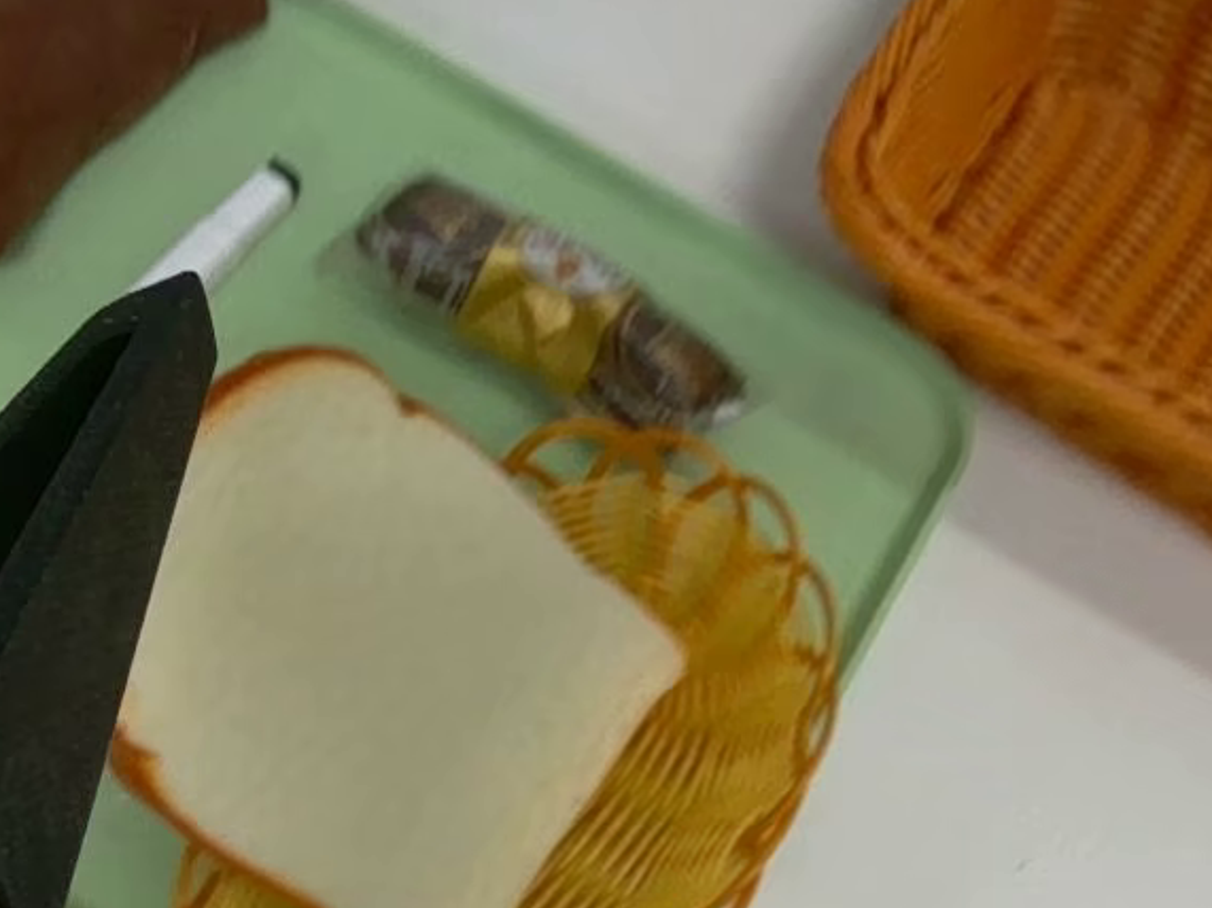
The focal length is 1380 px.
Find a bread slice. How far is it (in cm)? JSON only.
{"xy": [402, 677], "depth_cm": 30.0}
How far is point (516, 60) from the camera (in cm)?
46.8
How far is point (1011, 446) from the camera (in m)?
0.426
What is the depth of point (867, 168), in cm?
35.8
